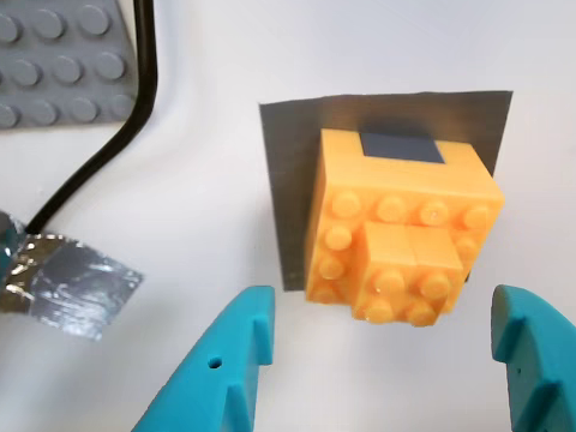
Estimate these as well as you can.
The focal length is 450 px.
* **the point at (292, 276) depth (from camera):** 0.111 meters
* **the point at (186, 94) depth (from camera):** 0.083 meters
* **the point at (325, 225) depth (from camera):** 0.075 meters
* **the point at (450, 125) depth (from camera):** 0.087 meters
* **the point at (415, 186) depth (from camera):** 0.073 meters
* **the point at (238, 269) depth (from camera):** 0.110 meters
